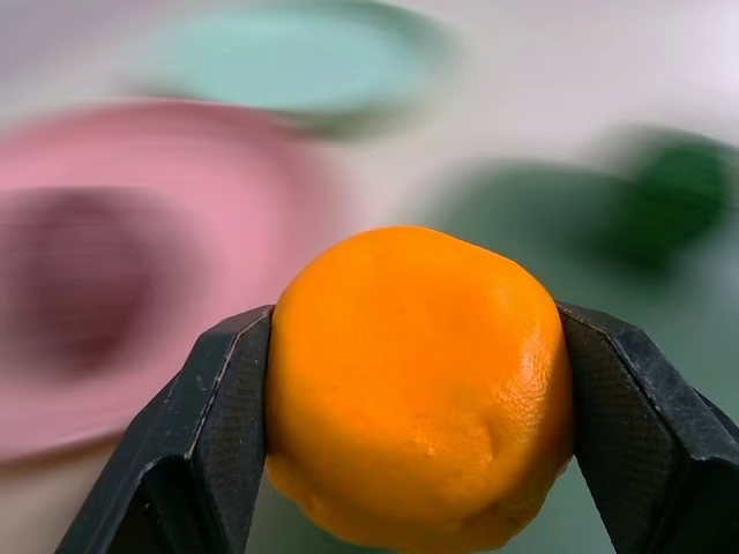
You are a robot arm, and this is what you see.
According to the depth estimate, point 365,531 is 7.6 cm from the camera.
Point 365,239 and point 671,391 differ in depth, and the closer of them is point 671,391.
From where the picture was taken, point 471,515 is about 7.1 cm away.
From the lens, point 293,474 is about 8.1 cm away.
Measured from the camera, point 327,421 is 7.5 cm away.
